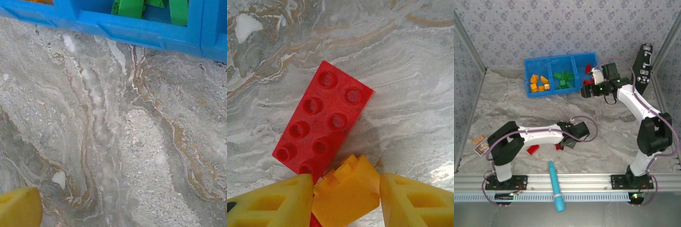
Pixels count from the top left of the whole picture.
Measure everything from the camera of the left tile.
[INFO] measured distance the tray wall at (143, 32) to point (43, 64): 17.3 centimetres
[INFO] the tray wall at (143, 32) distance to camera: 24.2 centimetres
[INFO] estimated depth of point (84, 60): 33.2 centimetres
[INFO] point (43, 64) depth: 36.0 centimetres
